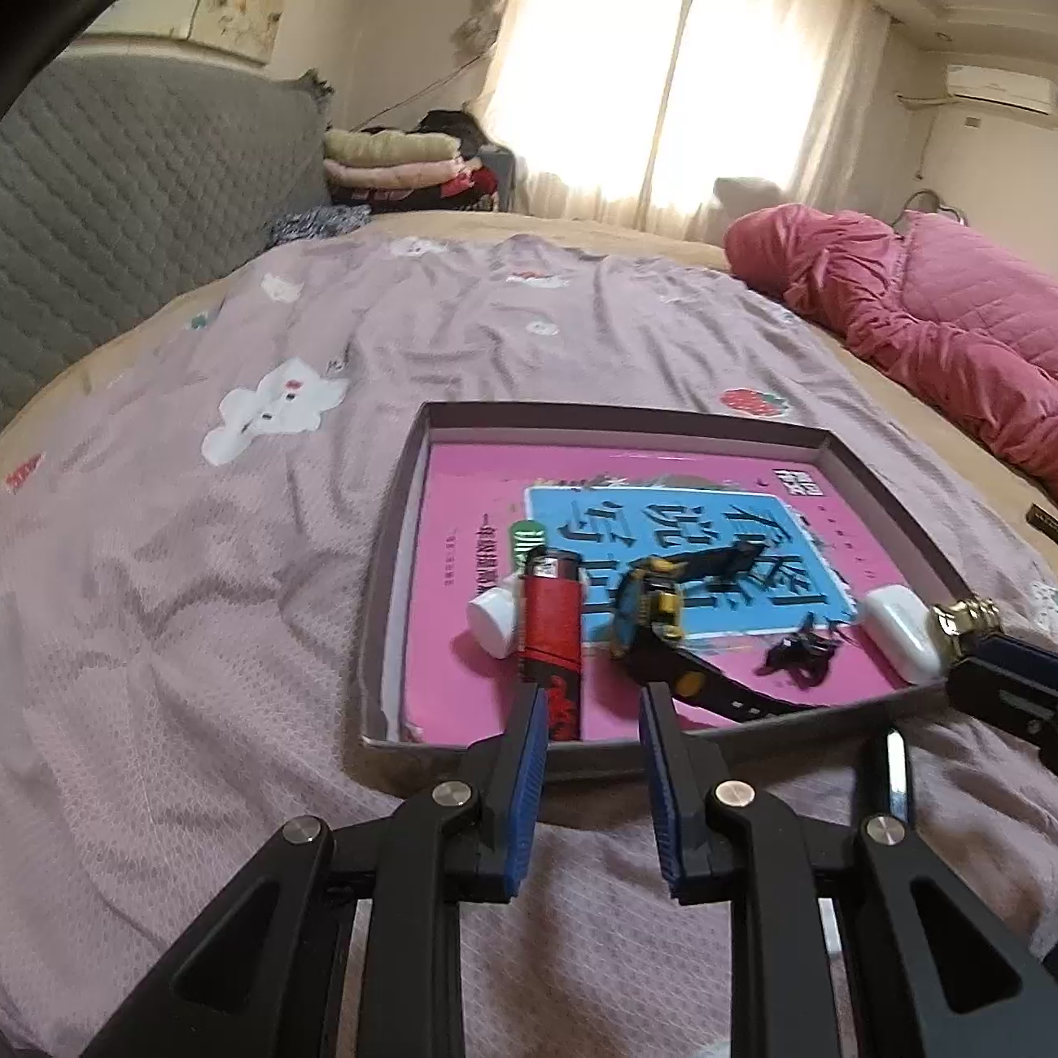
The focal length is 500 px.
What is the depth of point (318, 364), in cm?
36.3
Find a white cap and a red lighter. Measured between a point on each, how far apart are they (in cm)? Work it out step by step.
White cap: at (494, 623), depth ≈ 18.2 cm
Red lighter: at (553, 627), depth ≈ 17.3 cm
Gap in the image plane ≈ 2.3 cm
Depth gap = 18.2 - 17.3 = 0.9 cm
Total distance = sqrt(gap in the image plane^2 + depth gap^2) = sqrt(2.3^2 + 0.9^2) = 2.5 cm
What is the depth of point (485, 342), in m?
0.44
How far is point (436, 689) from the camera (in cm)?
17.7
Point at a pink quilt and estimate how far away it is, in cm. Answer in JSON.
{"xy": [970, 351], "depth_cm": 58.5}
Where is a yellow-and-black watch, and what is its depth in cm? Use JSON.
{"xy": [653, 619], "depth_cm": 17.4}
